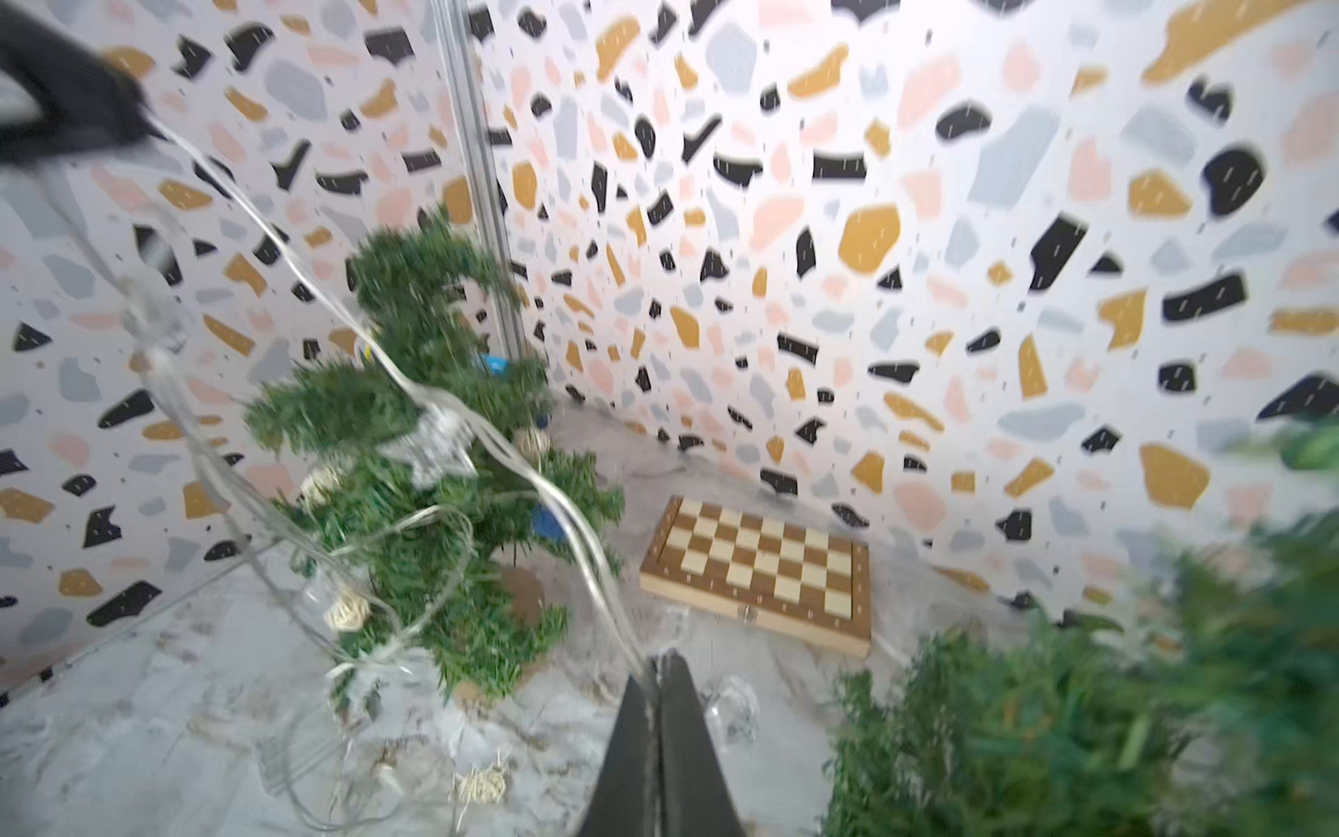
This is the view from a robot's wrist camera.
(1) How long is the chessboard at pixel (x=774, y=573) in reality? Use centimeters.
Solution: Looks like 23.9 cm.
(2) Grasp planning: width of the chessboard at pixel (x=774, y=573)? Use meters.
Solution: Something like 0.124 m.
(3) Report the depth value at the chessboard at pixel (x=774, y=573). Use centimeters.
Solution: It's 51.3 cm away.
